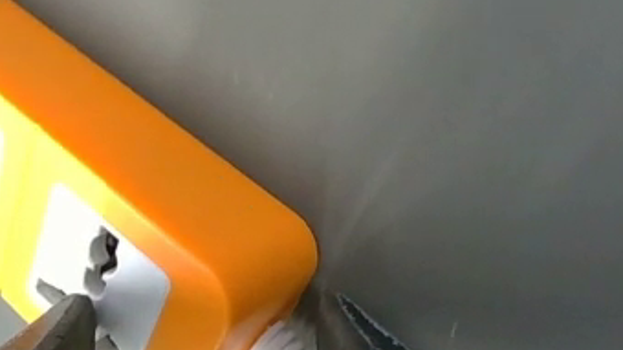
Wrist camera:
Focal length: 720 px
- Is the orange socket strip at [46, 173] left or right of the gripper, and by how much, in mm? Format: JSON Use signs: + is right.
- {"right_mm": -31}
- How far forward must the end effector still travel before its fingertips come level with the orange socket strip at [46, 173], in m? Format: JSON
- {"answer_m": 0.017}
